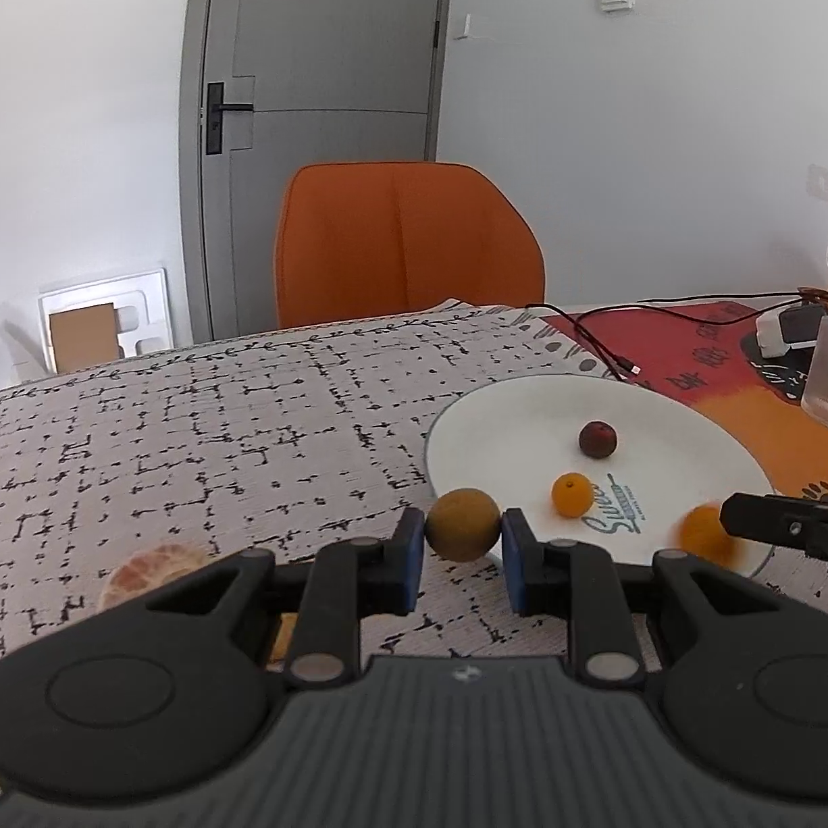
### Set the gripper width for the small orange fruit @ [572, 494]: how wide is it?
Looks like 0.024 meters.

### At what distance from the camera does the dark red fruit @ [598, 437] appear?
0.325 meters, roughly.

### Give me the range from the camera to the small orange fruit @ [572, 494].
I'd estimate 0.272 meters.

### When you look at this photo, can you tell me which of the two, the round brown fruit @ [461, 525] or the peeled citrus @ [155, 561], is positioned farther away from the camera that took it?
The more distant is the peeled citrus.

